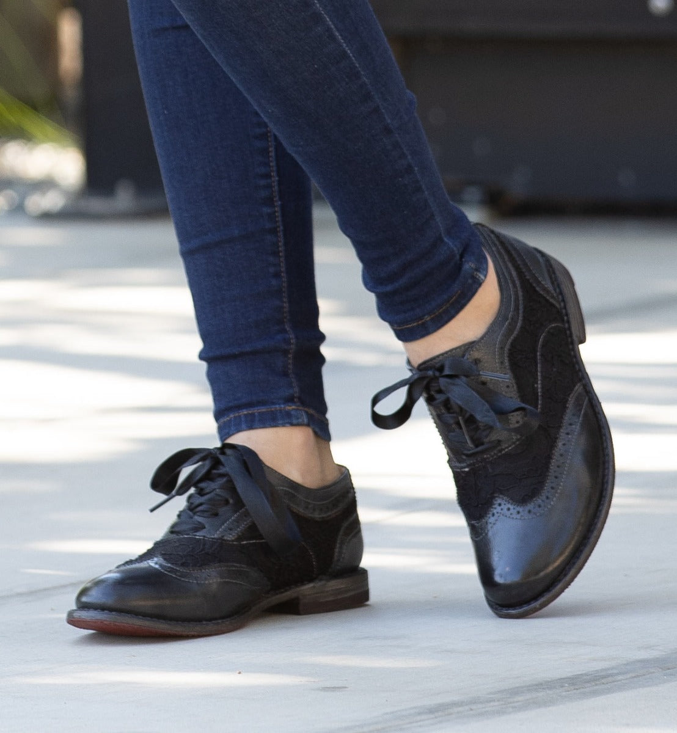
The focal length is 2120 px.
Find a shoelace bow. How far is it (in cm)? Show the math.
Pixel: (457, 403)
Edge pixels: (377, 393), (538, 418)
Size in pixels = √((538 − 377)² + (418 − 393)²) = 163 px
Physical size ≈ 11.9 cm
Distance from the camera = focal length × physical size ÷ size in pixels = 2120 × 11.9 ÷ 163 = 154.8 cm
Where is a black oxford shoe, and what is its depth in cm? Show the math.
Pixel: (522, 433)
Edge pixels: (509, 237), (533, 612)
Size in pixels = √((533 − 509)² + (612 − 237)²) = 376 px
Physical size ≈ 27.5 cm
Distance from the camera = focal length × physical size ÷ size in pixels = 2120 × 27.5 ÷ 376 = 155.1 cm
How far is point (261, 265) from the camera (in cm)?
159.4
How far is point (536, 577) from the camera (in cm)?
151.5
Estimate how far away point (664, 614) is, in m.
1.50
